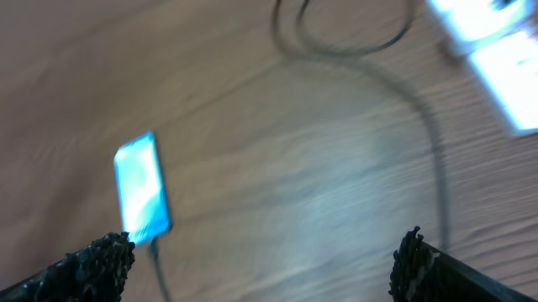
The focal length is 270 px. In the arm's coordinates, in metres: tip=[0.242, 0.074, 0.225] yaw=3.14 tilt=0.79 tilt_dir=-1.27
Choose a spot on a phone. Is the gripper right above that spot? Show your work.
Phone: at (146, 221)
Spot straight below the gripper: (326, 242)
Offset right in the picture ≈ -0.246 m
Offset up in the picture ≈ 0.026 m
Picture right, in the arm's axes = (cos(yaw), sin(yaw)) = (cos(3.14), sin(3.14)) = (-1.000, 0.002)
Picture up, in the arm's axes = (-sin(yaw), cos(yaw)) = (-0.002, -1.000)
Move = offset right × picture right + offset up × picture up = -0.246 × (-1.000, 0.002) + 0.026 × (-0.002, -1.000) = (0.246, -0.026) m
Target = tip + move = (0.242, 0.074) + (0.246, -0.026) = (0.488, 0.048) m
Length of the move = √(0.246² + (-0.026)²) = 0.247 m
Lined up (within 0.02 m)? 0.247 ≥ 0.02, so no
